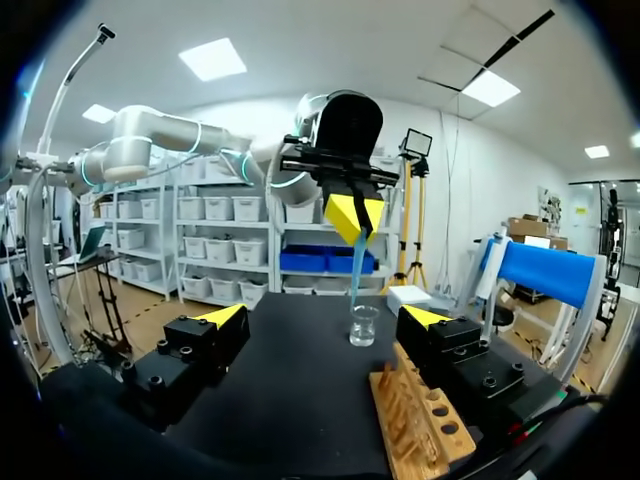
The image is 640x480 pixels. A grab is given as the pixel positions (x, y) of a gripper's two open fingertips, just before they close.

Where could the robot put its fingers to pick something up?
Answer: [[345, 321], [381, 324]]

